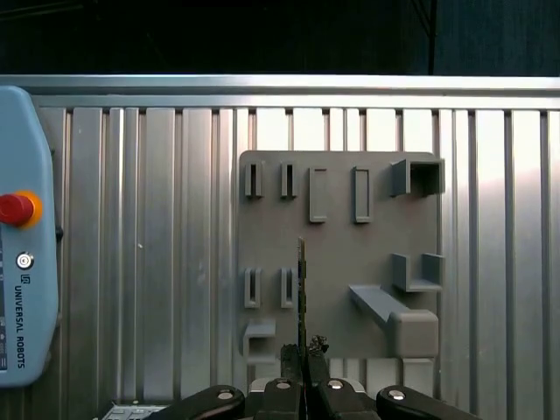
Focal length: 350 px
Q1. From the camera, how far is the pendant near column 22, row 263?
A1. 13.0 in, roughly.

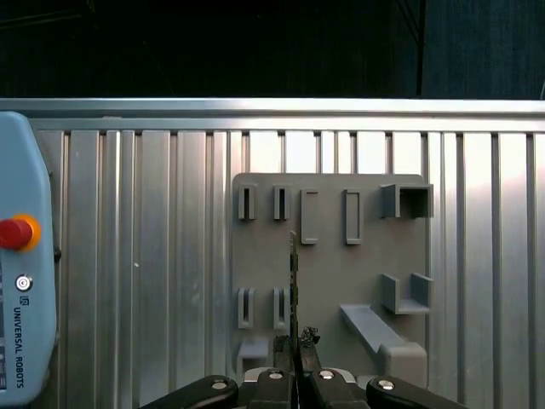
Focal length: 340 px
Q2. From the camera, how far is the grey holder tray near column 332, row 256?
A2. 14.3 in, roughly.

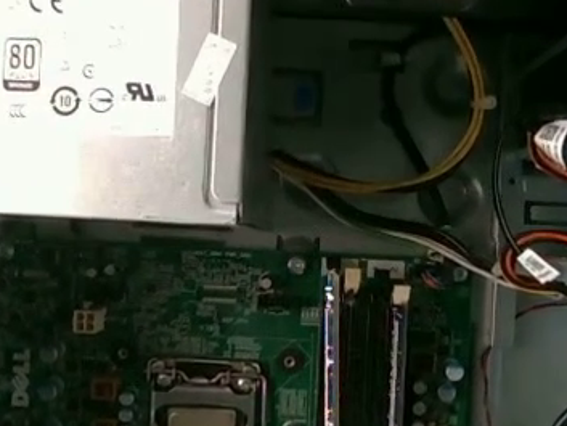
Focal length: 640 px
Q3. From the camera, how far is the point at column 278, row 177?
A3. 11.6 in, roughly.

